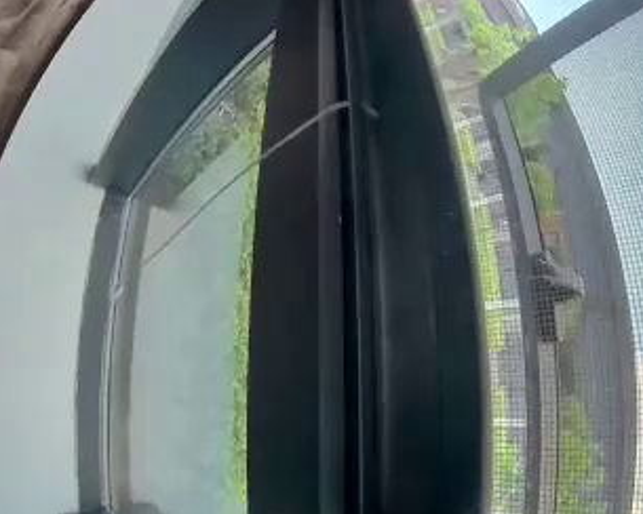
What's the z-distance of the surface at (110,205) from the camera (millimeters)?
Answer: About 852 mm from the camera.
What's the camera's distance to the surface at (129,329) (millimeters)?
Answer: 705 mm, roughly.
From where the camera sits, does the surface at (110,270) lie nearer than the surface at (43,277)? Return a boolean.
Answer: False
